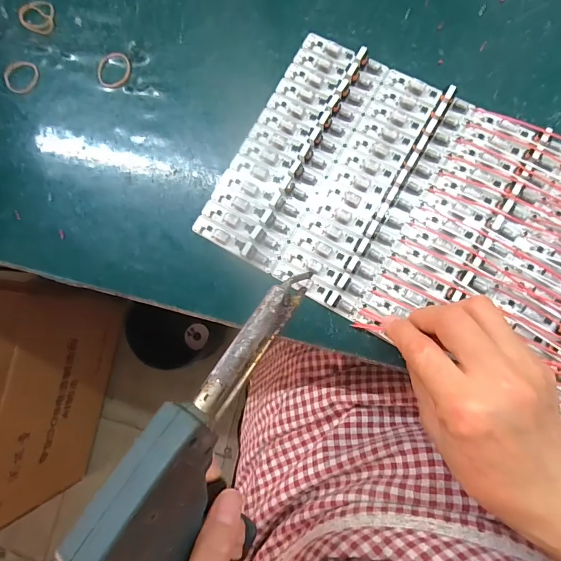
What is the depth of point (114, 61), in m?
0.325
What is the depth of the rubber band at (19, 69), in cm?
33.9
